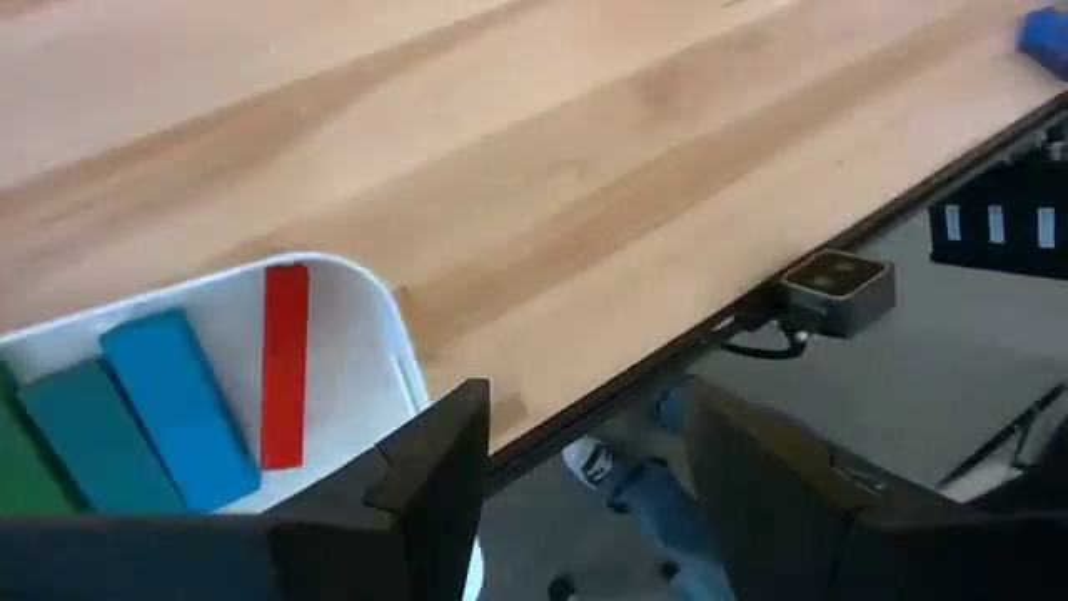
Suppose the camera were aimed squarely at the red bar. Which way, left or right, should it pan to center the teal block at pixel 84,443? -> left
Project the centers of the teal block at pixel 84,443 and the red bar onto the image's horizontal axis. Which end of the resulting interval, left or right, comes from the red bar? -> right
